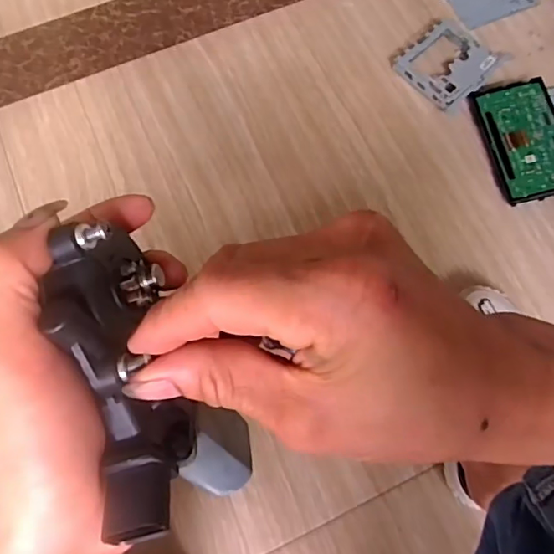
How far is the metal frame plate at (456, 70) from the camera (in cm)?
90.9
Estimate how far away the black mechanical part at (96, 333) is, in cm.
19.0
